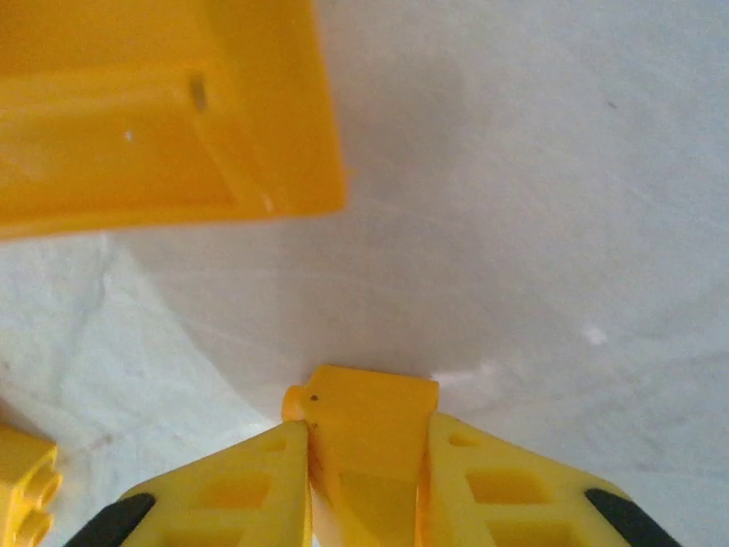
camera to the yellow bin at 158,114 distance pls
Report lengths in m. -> Its depth is about 0.086 meters.
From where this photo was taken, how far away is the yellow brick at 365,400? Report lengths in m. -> Roughly 0.096 meters from the viewpoint.
